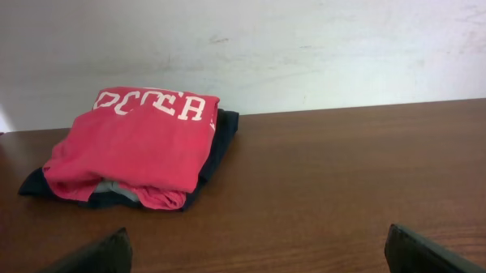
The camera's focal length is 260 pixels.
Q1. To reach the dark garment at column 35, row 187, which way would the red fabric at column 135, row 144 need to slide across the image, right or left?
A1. Left.

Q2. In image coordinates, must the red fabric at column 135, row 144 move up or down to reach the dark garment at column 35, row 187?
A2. Down.

